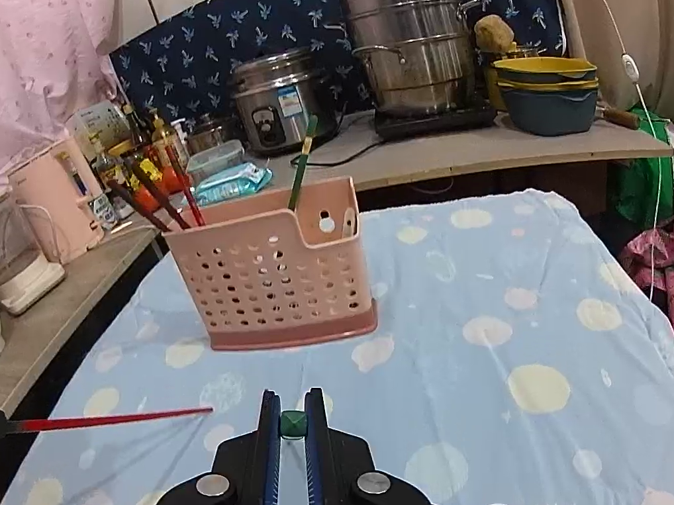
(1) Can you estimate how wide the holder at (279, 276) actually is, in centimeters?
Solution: 18.1 cm wide.
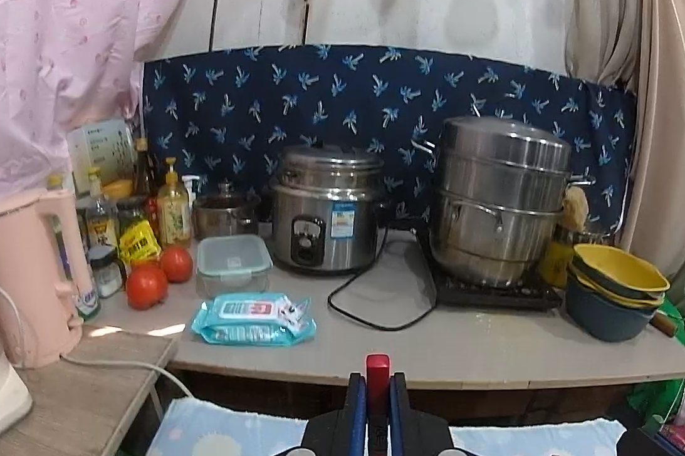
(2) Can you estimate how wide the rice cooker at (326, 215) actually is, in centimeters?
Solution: 22.4 cm wide.
